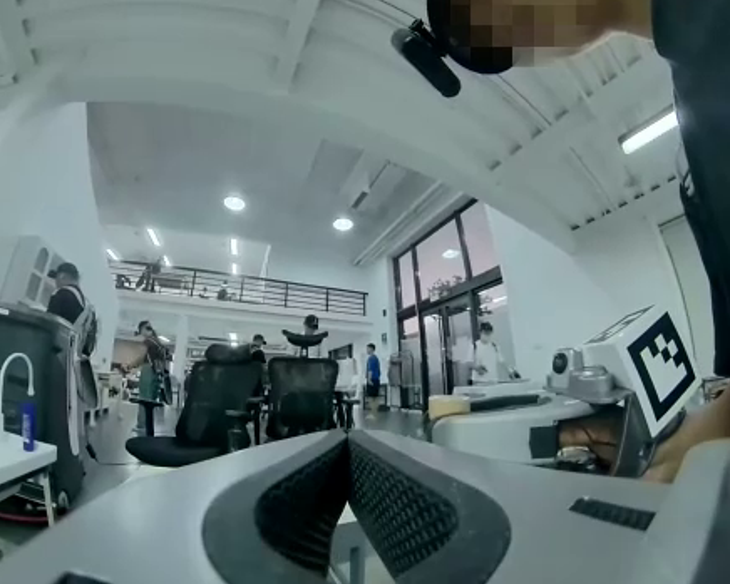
[INFO] depth order the surface at [365, 164] vs the office chairs located at [298, 397] - farther: The surface at [365, 164]
[INFO] depth of the surface at [211, 189]: 5.62 meters
[INFO] farther object (the surface at [406, 218] | the surface at [461, 136]): The surface at [406, 218]
[INFO] d(the office chairs located at [298, 397], the surface at [406, 218]): 5.48 meters
[INFO] the surface at [390, 94]/the surface at [501, 169] farther from lens: The surface at [501, 169]
